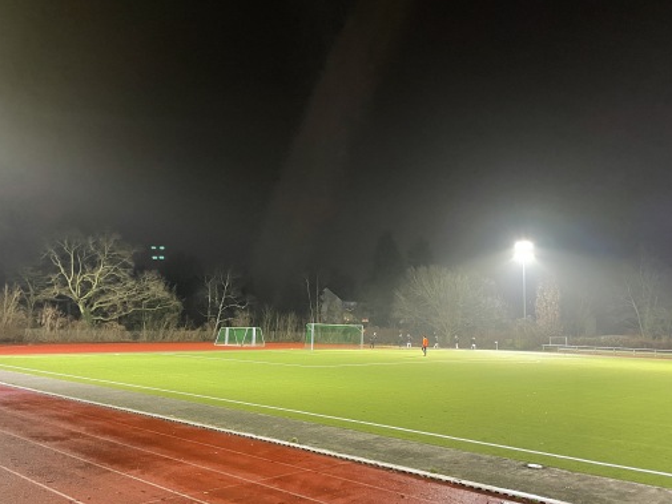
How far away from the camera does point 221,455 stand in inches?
305

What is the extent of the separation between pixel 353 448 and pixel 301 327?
60.0 m

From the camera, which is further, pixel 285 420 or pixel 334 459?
pixel 285 420

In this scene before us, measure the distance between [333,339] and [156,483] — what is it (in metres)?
52.3

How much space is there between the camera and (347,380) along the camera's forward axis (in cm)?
1955

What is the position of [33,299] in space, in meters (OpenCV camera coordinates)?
(-27.76, 4.44, 51.86)

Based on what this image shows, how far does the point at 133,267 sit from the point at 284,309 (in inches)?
1027

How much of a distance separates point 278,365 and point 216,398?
1343 cm

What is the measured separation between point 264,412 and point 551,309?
64.3 metres

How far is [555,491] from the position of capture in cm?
618

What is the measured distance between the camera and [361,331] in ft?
198

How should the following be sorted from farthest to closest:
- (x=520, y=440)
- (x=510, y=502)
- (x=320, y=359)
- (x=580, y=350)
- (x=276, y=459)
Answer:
(x=580, y=350) > (x=320, y=359) > (x=520, y=440) > (x=276, y=459) > (x=510, y=502)

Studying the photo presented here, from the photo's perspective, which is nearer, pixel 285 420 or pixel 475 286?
pixel 285 420

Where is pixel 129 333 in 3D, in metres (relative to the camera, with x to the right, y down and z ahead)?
(-18.84, 7.45, 51.46)

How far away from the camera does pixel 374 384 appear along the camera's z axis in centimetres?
1829

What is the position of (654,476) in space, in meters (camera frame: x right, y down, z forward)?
(3.98, 2.82, 6.98)

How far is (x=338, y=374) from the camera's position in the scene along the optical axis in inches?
882

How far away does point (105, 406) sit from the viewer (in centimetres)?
1189

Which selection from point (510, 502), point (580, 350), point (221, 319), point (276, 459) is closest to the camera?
point (510, 502)

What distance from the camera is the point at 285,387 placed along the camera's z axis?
658 inches

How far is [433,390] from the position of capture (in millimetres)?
16871

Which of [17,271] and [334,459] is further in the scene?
[17,271]

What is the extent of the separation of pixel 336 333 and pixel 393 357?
70.6 ft
